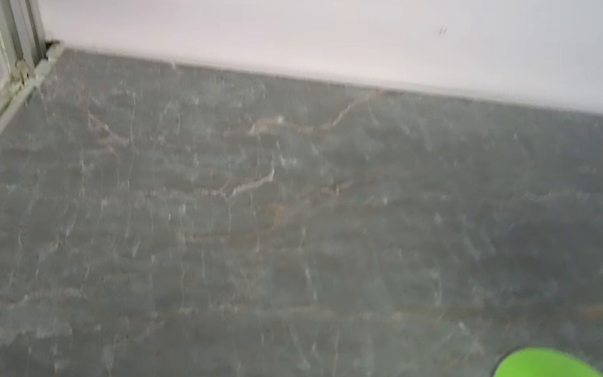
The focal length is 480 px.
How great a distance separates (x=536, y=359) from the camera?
0.30 metres

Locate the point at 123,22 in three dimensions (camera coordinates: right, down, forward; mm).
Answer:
(-184, -161, 461)

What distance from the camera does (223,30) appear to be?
46.9 centimetres

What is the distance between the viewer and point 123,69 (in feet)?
1.37

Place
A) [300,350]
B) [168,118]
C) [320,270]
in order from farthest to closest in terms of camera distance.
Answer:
1. [168,118]
2. [320,270]
3. [300,350]

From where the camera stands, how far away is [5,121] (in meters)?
0.35

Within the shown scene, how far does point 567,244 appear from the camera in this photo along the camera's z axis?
0.36 meters

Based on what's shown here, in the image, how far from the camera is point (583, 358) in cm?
31.0

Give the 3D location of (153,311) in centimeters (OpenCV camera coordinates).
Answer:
(-8.7, 6.7, 27.3)

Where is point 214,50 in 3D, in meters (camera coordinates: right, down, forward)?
(-0.091, -0.134, 0.481)

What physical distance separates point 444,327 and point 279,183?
0.13 metres

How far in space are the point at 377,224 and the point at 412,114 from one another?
129mm

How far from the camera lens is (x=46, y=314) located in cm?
25.7

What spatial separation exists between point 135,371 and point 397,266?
0.561 feet

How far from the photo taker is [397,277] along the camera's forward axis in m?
0.32

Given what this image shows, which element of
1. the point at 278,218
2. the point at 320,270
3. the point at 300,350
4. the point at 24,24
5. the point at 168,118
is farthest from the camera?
the point at 24,24

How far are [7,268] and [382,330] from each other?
0.742 ft

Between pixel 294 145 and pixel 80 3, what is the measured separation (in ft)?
0.88

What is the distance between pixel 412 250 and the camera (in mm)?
337

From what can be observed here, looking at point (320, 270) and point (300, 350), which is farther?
point (320, 270)

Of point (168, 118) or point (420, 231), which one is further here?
point (168, 118)

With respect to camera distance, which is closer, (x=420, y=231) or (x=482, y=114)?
(x=420, y=231)

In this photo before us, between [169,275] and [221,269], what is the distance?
0.107 feet
